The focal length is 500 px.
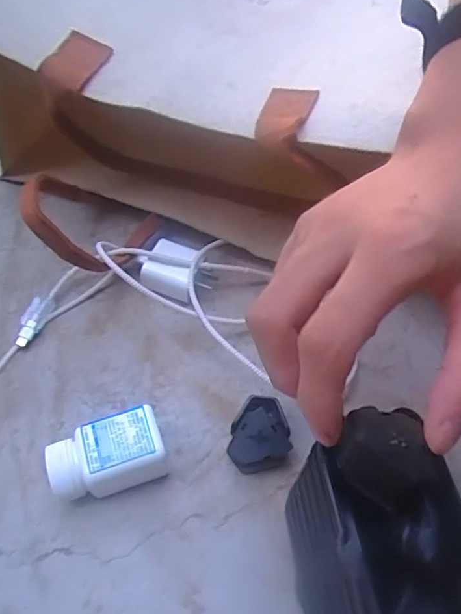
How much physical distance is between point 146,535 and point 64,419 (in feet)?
0.325

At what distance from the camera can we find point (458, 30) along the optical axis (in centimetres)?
23.8

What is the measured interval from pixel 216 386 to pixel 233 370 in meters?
0.019

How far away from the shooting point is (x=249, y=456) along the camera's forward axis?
32.7cm

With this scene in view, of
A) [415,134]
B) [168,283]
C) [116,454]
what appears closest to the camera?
[415,134]

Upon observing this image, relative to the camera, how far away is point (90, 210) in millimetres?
464

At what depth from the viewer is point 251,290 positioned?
1.394ft

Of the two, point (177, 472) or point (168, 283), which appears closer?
point (177, 472)

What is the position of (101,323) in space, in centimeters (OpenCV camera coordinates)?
(-10.3, 1.4, 39.9)

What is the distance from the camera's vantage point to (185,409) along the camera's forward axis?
0.360 metres

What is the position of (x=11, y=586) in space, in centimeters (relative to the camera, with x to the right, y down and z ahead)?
(-12.7, 16.2, 29.0)

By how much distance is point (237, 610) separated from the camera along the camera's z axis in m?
0.287

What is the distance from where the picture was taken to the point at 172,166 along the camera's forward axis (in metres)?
0.450

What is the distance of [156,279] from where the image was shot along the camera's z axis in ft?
1.324

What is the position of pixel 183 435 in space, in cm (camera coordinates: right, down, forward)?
(-3.3, 8.9, 34.9)

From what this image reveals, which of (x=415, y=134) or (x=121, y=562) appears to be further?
(x=121, y=562)

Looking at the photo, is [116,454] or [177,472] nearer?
[116,454]

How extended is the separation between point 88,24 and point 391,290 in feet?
1.151

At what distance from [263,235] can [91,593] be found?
30.3 cm

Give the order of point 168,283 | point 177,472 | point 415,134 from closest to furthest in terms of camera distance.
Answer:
point 415,134 < point 177,472 < point 168,283

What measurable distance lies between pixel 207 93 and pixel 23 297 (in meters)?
0.217

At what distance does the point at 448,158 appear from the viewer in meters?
0.211

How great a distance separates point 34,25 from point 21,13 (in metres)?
0.014
